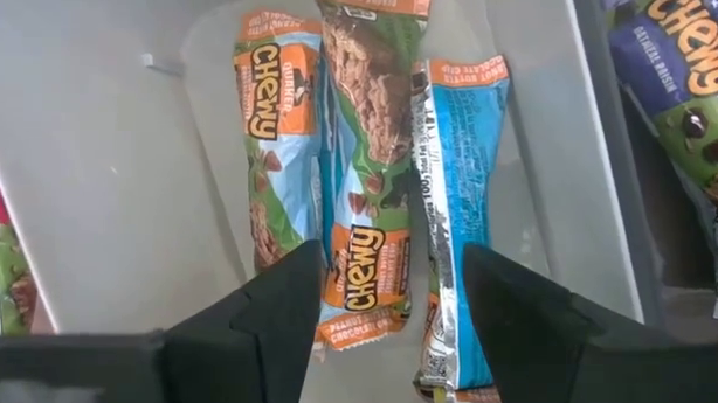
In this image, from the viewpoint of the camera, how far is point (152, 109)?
14.1 centimetres

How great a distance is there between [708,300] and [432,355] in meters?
0.098

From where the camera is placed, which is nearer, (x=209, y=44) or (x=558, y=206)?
(x=558, y=206)

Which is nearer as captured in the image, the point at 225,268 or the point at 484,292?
the point at 484,292

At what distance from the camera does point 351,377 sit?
15.9 cm

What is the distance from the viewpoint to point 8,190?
3.41 inches

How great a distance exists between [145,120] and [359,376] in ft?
0.425

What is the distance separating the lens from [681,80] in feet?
0.375

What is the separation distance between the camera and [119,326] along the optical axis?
100mm

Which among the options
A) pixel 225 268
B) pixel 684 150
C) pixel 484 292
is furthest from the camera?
pixel 225 268

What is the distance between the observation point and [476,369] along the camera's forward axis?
0.122 metres

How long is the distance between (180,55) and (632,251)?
6.77 inches

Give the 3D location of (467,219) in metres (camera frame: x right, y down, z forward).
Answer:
(0.034, 0.005, 0.119)

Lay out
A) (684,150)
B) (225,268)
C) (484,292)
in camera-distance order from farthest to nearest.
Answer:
(225,268) → (684,150) → (484,292)

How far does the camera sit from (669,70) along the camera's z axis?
0.115 meters

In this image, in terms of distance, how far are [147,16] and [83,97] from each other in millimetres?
45

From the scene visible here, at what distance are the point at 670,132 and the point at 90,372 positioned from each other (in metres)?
0.153

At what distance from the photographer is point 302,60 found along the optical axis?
0.132 m

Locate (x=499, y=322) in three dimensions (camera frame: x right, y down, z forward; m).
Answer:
(0.032, 0.027, 0.085)

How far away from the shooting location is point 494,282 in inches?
3.41

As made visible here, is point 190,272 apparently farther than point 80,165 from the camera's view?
Yes

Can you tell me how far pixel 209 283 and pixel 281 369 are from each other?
0.271ft

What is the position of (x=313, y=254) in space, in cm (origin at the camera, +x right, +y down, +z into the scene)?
(-1.1, 1.3, 9.7)
